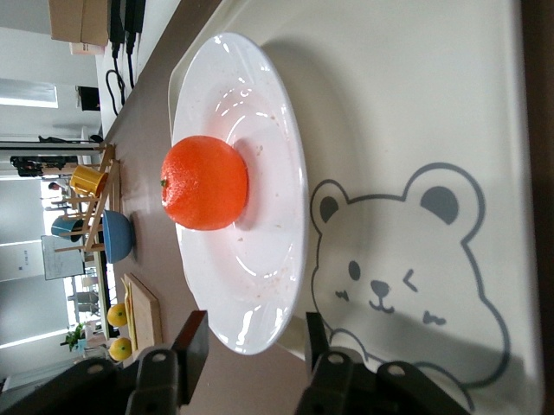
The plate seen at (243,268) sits 11.1 inches from the camera.
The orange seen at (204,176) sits 9.2 inches from the camera.
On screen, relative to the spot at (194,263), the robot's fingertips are lower.
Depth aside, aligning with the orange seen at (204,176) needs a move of 1.6 inches left and 2.9 inches up.
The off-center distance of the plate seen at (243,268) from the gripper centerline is 0.7 inches left.
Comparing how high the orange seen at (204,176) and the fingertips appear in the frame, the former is higher.
